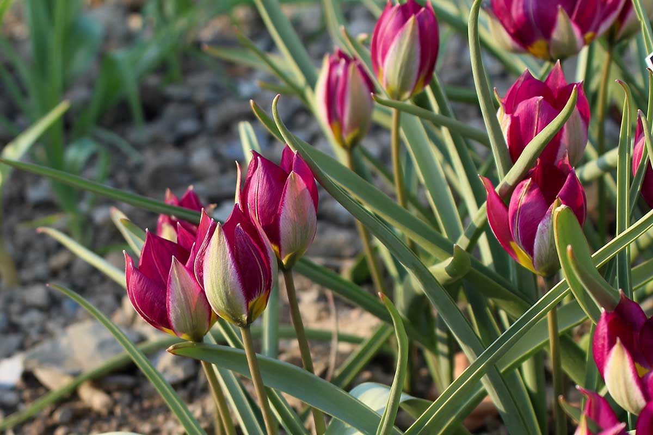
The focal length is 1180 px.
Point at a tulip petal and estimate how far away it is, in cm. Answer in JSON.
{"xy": [222, 279], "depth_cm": 38.9}
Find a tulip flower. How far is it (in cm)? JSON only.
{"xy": [282, 203], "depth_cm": 40.3}
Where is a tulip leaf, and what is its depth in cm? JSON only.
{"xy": [437, 119], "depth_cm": 46.2}
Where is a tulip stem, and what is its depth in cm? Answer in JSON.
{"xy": [602, 141], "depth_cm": 57.0}
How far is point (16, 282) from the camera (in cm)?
78.6
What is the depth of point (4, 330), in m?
0.738
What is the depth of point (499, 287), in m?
0.461
